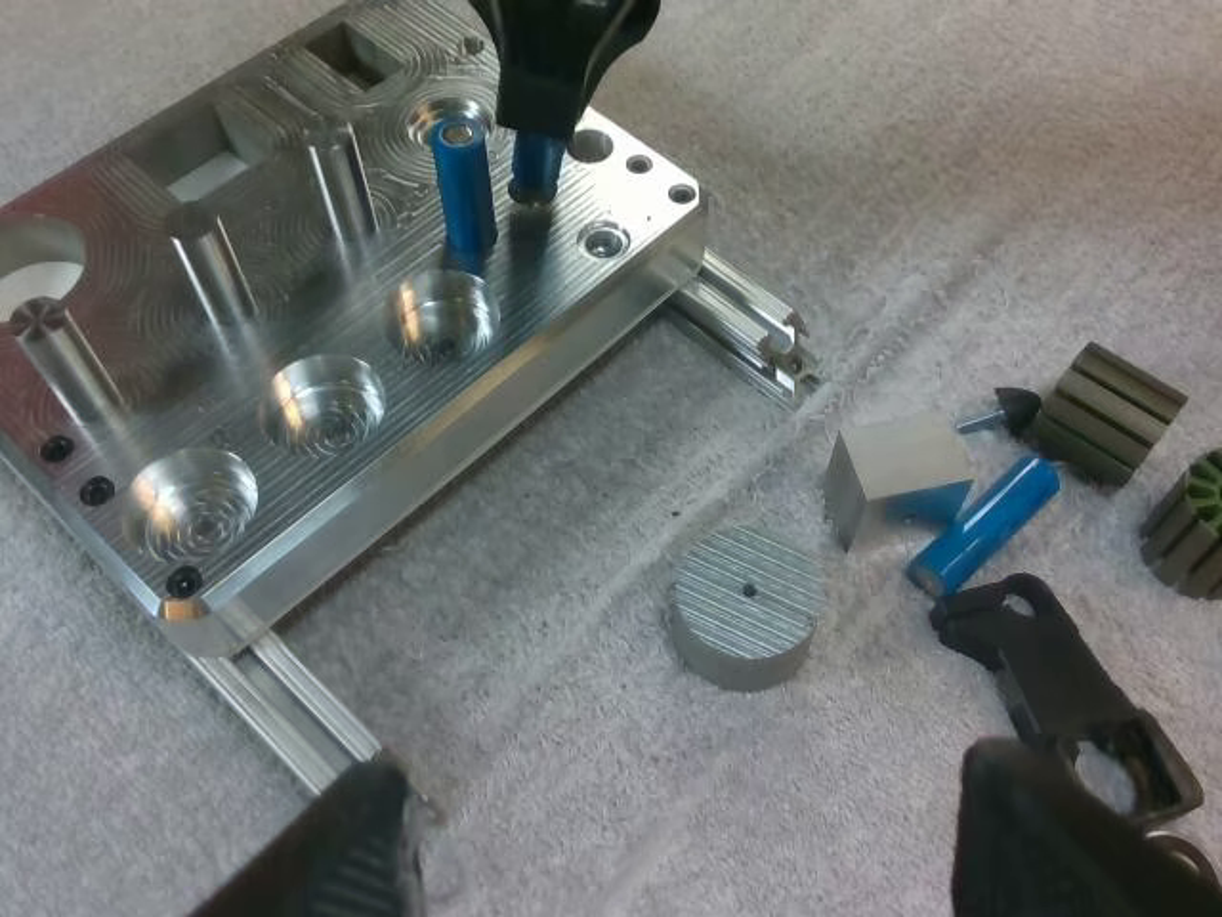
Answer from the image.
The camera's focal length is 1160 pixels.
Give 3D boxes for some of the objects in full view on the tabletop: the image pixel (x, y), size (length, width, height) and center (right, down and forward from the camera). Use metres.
black plastic bracket: [1056, 694], [0.093, 0.041, 0.017], [0.149, 0.081, 0.383] m
silver metal cube: [913, 469], [0.043, 0.032, 0.038], [0.100, 0.011, 0.414] m

